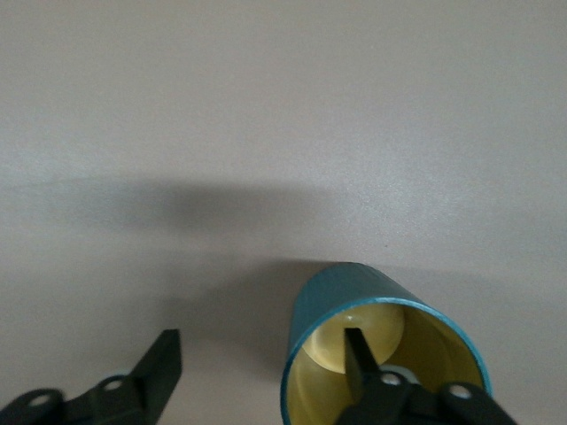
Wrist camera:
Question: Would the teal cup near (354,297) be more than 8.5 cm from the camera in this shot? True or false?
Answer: true

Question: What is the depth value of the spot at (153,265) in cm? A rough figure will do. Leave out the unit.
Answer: 23

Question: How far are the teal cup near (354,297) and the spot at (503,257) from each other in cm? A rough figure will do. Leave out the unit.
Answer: 14

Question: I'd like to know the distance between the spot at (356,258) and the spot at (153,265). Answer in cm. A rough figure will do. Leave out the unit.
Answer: 14

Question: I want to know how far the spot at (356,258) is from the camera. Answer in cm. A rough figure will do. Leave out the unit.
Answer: 22

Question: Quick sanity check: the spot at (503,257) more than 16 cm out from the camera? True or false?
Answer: true

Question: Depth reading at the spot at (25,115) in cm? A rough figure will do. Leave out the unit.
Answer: 23

